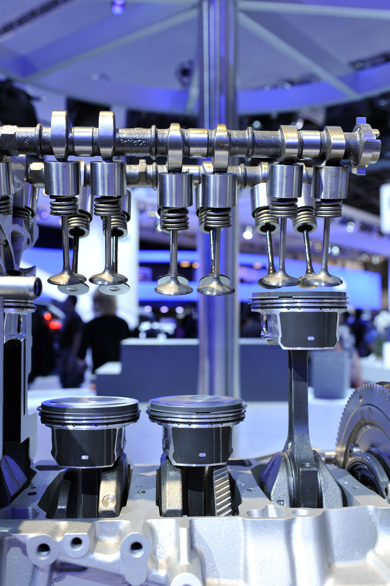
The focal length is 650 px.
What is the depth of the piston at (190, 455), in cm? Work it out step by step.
Edge pixels: (195, 394), (195, 516)
Real size ~ 11.2 cm
Size in the image = 516 - 394 = 122 px
Distance = focal length * real size / size in the image = 650 * 11.2 / 122 = 59.7 cm
